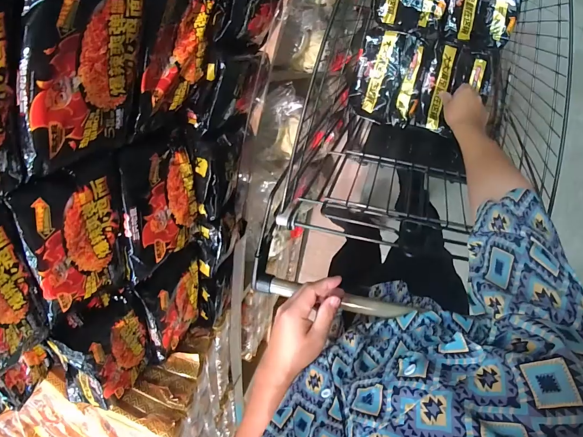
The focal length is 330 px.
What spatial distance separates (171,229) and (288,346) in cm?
23.3

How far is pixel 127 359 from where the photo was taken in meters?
0.46

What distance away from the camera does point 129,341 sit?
46.3 cm

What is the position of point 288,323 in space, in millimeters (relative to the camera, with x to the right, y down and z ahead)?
(-7, 129, 400)

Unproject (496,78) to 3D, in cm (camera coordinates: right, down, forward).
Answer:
(51.6, -38.8, 70.3)

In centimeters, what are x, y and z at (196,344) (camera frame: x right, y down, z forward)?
(-20.5, 24.9, 63.3)

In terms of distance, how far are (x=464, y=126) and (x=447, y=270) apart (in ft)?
0.81

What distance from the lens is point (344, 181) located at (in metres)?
1.33

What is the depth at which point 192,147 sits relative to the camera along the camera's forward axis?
485 mm

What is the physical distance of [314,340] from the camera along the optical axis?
400mm

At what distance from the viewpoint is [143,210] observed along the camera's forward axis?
1.358 ft

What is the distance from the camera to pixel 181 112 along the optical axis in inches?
17.31

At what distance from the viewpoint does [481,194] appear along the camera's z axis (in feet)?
1.29

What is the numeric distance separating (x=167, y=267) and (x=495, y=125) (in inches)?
31.56

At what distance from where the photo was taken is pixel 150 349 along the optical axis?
0.53 metres

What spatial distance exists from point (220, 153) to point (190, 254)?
175 millimetres
